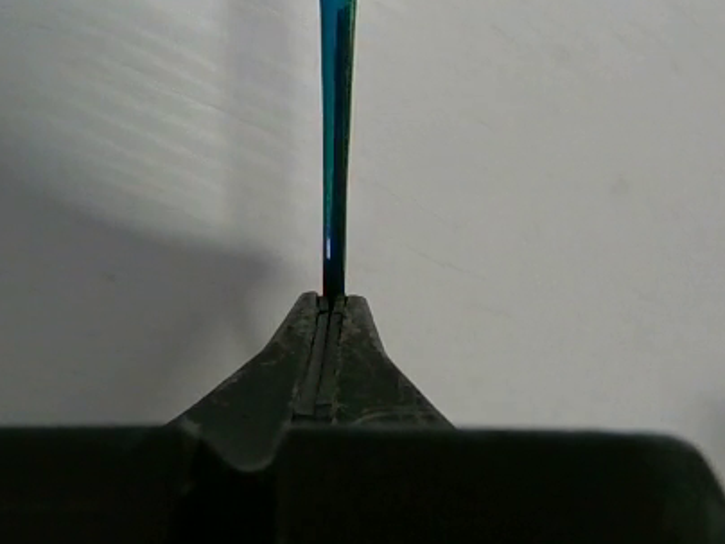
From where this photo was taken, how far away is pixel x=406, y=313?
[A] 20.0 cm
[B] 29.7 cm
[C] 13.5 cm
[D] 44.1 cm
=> [A] 20.0 cm
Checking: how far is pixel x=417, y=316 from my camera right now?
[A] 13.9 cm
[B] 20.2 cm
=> [B] 20.2 cm
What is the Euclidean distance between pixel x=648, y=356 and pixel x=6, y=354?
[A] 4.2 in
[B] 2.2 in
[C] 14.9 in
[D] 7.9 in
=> [D] 7.9 in
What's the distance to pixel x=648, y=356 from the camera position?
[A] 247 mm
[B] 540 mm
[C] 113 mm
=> [A] 247 mm
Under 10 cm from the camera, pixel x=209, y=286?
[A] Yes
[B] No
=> [B] No
